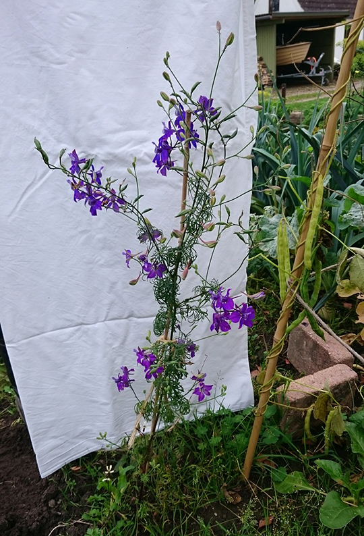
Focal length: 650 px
- Which of the red brick at pixel (310, 392) and the wooden garden stake at pixel (185, 168) is at the greater distance from the camera? Use a full sentence.
- Comparing the red brick at pixel (310, 392) with the wooden garden stake at pixel (185, 168), the object at greater depth is the red brick.
- Work out how far the red brick at pixel (310, 392) is from the wooden garden stake at pixel (185, 168). Round it. Use a full sentence.
- The real-world distance between the red brick at pixel (310, 392) and the wooden garden stake at pixel (185, 168) is approximately 66 centimeters.
- Which one is deeper in the image, point (17, 453) or the seed pod at pixel (313, 223)? Use a full sentence.
- Of the pair the seed pod at pixel (313, 223) and point (17, 453), the one farther out is point (17, 453).
- What distance separates the seed pod at pixel (313, 223) from point (58, 48)? Round it. Use a full sentence.
- The 3D distance between the seed pod at pixel (313, 223) and point (58, 48) comes to 60 centimeters.
- does the camera sit more than 170 centimeters from point (120, 55)
Return a boolean.
- False
- Estimate the distance from the camera to point (58, 48). Round it. Use a full sentence.
- Relative to the camera, point (58, 48) sits at a depth of 128 centimeters.
